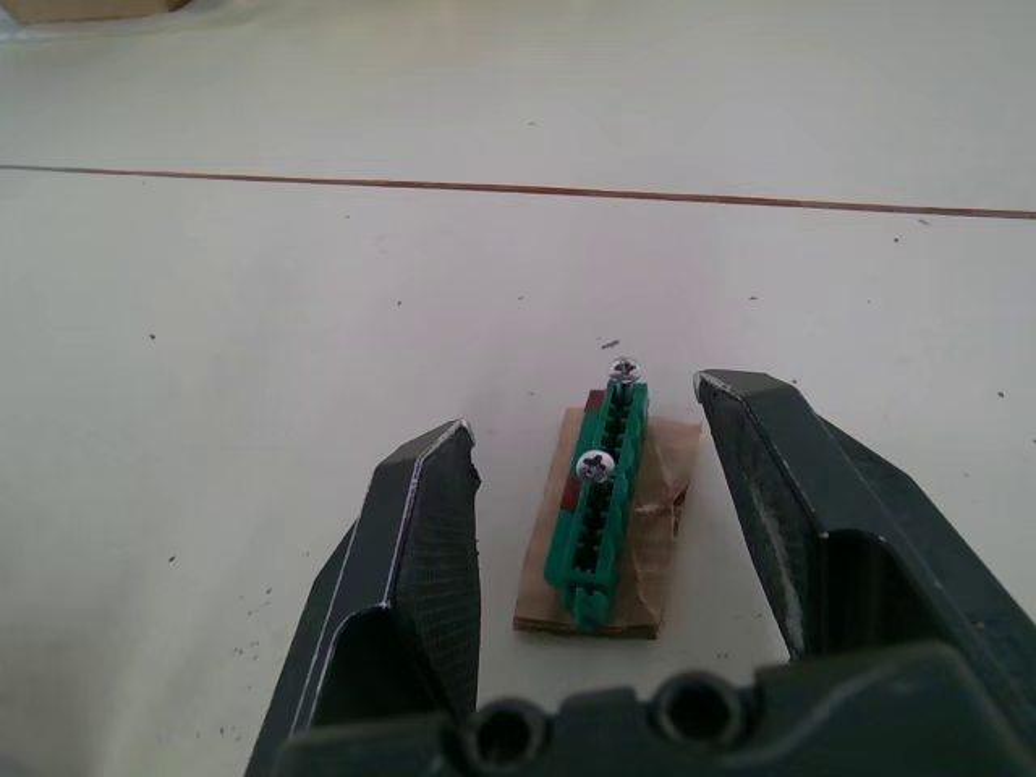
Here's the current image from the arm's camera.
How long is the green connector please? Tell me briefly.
About 42 mm, I think.
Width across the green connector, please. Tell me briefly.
The green connector: about 11 mm.
